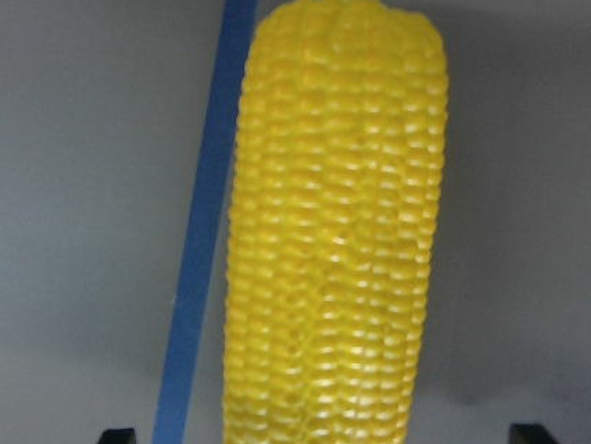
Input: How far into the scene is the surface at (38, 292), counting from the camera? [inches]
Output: 8.0in
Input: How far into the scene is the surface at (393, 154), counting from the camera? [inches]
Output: 5.7in
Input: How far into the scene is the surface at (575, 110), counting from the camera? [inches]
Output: 7.1in
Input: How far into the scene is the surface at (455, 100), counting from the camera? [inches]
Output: 7.2in
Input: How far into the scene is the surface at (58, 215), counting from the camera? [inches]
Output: 8.0in
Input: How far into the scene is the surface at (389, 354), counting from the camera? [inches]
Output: 5.9in
